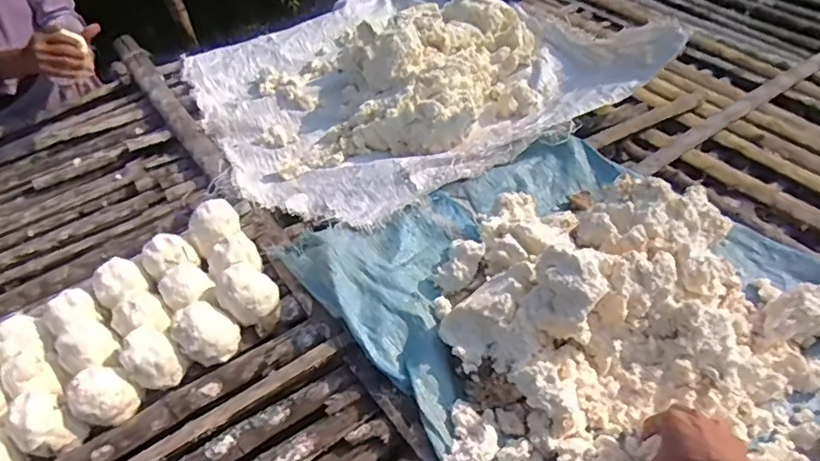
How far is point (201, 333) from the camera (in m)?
0.833
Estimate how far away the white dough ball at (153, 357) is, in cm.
84.1
